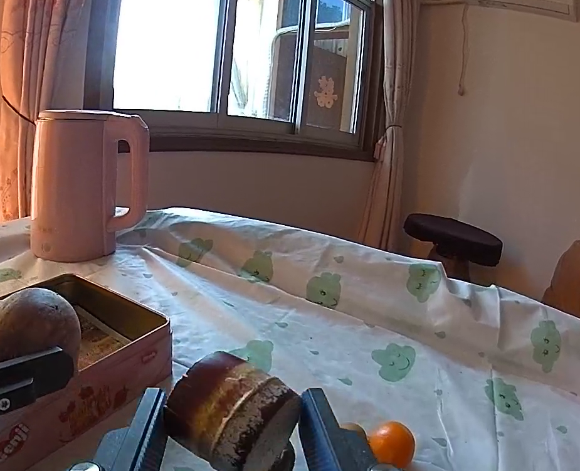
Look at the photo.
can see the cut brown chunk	Yes.
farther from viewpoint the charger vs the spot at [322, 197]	Not in view.
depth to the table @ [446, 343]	15.7 inches.
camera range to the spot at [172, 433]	3.8 inches.
